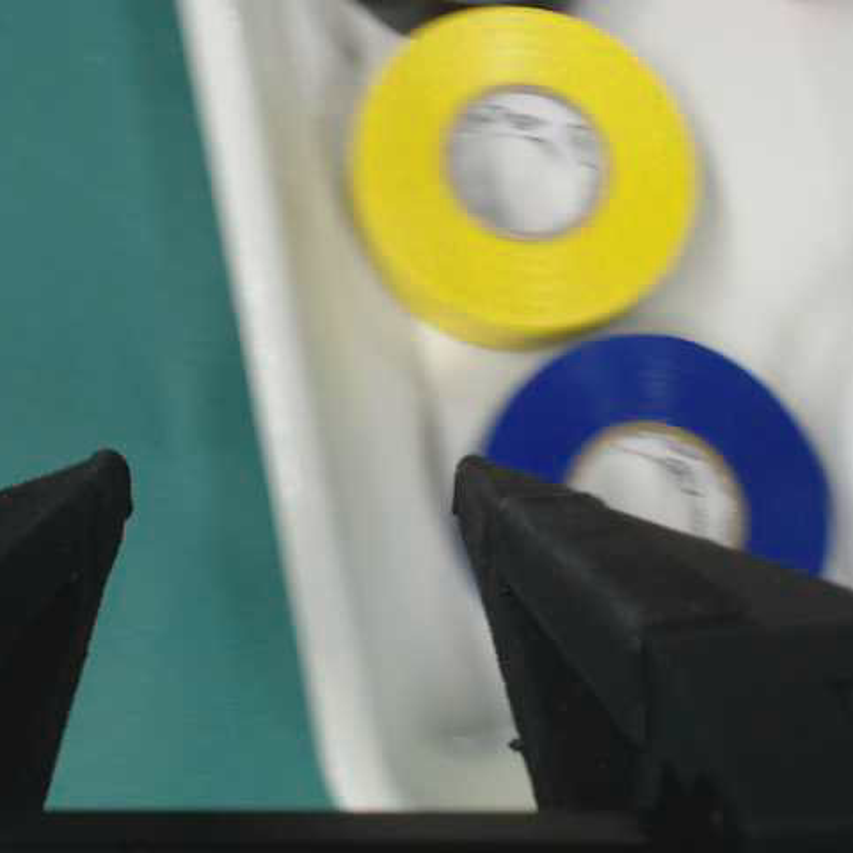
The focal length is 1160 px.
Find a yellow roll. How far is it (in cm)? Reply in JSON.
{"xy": [521, 167], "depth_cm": 26.6}
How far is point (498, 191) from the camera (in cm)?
26.5
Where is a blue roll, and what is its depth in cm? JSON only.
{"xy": [665, 443], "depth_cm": 25.1}
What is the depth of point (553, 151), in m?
0.264
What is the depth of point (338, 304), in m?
0.256
